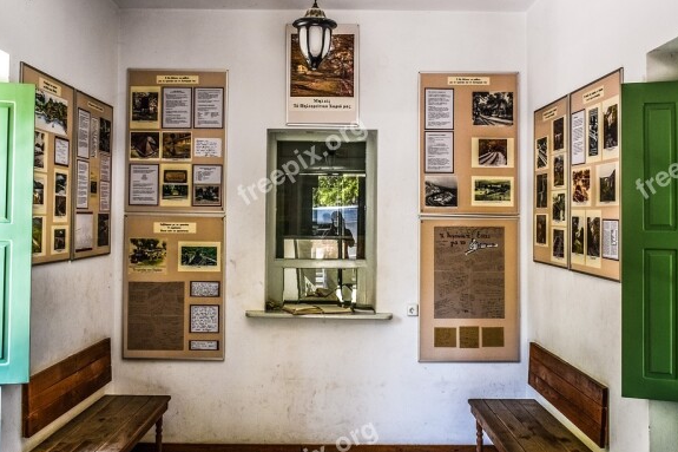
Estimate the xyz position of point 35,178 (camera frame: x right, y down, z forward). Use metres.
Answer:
(-1.73, -0.27, 3.33)

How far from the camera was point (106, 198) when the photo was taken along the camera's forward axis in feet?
14.7

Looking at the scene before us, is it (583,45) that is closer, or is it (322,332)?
(583,45)

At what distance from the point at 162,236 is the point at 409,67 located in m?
2.38

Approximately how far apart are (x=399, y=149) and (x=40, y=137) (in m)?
2.56

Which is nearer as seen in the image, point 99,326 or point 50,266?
point 50,266

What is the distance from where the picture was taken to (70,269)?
3839mm

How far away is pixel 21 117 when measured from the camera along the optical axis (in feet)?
9.57

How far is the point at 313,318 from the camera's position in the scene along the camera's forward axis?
15.1ft

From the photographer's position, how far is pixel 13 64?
3.11 metres

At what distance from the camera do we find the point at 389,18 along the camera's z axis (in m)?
4.62

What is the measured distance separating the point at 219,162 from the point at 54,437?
2.19 meters

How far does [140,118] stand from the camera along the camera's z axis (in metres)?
4.61

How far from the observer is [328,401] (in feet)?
15.3

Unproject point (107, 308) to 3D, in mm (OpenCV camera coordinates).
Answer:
(-1774, 631, 4522)

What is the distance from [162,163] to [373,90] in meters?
1.77

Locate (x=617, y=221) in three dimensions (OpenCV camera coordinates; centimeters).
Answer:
(149, -3, 315)

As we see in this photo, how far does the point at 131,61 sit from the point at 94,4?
0.56m

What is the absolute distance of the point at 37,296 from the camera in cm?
339

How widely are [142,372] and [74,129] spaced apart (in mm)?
1958

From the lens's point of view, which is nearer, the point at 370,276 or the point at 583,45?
the point at 583,45
